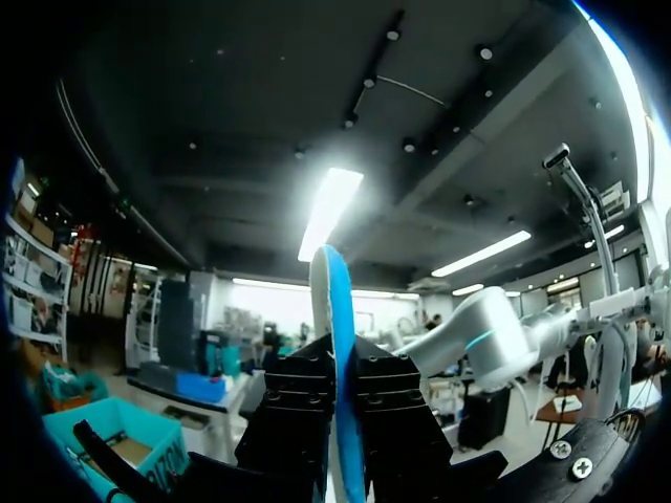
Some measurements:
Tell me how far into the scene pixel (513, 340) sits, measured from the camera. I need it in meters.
0.27m
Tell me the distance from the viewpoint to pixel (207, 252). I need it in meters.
5.49m
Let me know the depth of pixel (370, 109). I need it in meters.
1.82m
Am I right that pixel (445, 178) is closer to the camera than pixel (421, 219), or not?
yes
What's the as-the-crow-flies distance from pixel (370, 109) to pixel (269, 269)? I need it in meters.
4.89m
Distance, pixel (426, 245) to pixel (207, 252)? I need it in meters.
5.76m
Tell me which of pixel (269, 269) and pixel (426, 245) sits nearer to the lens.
pixel (426, 245)
